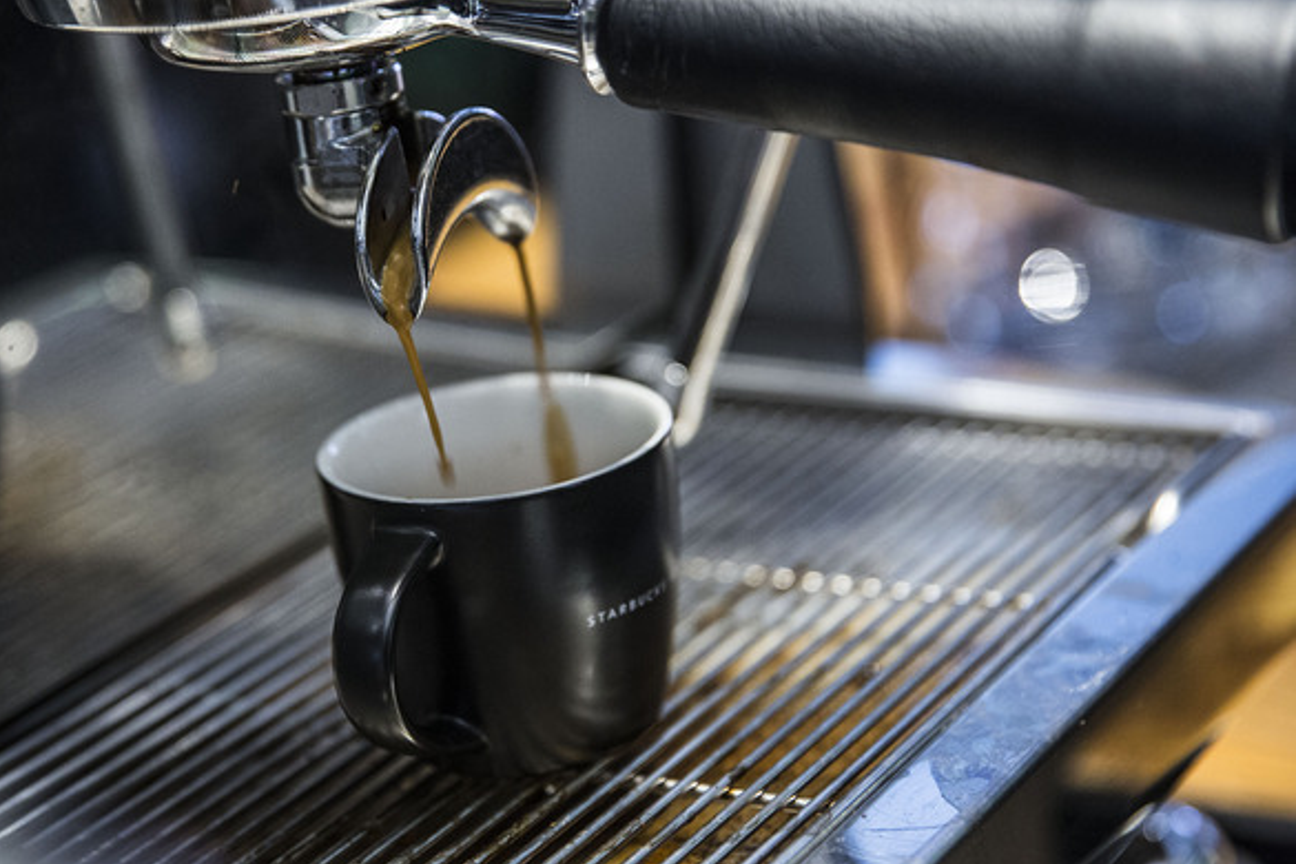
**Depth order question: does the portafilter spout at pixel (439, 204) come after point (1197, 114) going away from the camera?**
Yes.

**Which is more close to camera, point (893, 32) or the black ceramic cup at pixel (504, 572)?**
Point (893, 32).

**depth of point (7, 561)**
24 in.

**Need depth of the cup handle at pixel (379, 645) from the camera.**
19 in.

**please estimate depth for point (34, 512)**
24 in.

